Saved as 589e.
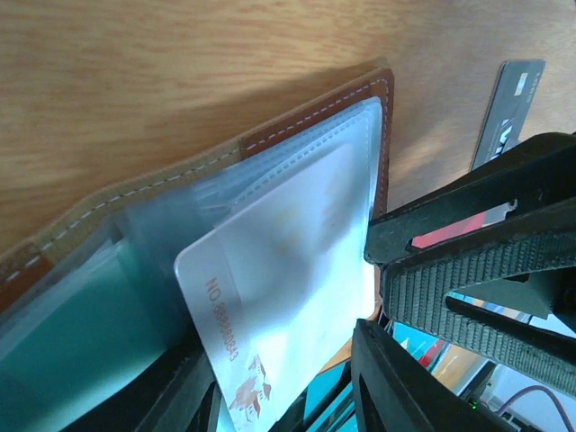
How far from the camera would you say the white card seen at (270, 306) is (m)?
about 0.096m

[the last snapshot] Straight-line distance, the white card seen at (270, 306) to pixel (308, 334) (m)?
about 0.029m

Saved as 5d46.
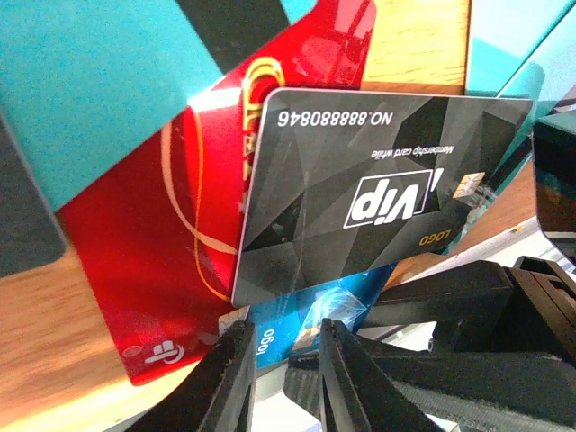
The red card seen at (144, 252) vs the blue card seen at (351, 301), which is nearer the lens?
the red card

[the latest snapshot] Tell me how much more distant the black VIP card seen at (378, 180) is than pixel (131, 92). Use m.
about 0.038m

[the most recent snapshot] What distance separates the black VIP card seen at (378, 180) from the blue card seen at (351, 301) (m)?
about 0.049m

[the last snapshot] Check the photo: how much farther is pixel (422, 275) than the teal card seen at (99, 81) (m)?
about 0.100m

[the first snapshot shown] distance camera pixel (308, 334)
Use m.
about 0.118m

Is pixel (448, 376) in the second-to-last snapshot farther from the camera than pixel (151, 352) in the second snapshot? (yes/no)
yes

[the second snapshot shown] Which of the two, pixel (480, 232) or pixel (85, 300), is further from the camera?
pixel (480, 232)

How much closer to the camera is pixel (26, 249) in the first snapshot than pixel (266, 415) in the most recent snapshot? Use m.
0.083m

